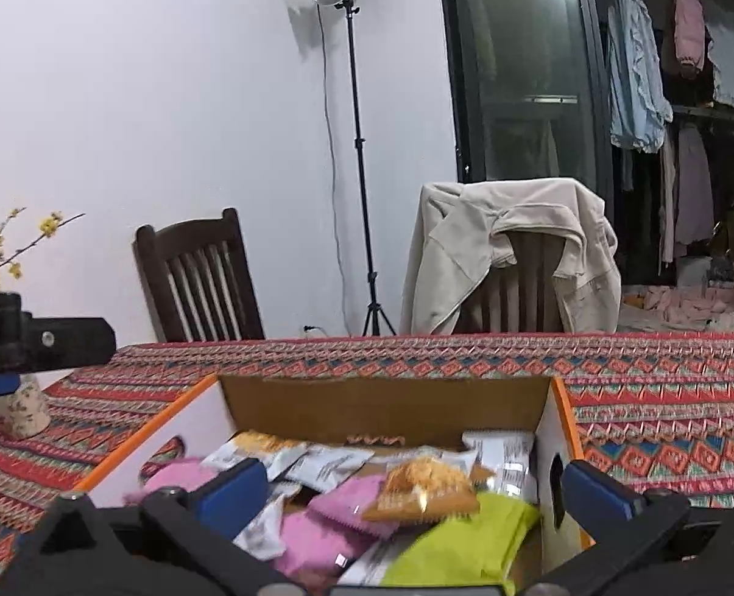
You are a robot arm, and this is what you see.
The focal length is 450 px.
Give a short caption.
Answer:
Gripper over a box of wrapped snacks
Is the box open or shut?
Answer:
The box is open at the top.
For this image, is the cardboard box seen at [385, 407] less than 20 cm away from the camera?
Answer:
Nope
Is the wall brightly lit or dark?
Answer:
The wall is brightly lit.
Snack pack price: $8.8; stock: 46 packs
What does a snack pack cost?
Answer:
$8.8
Camera distance of point [697, 492], in centimetres? Leave out the unit.
Answer:
25.4
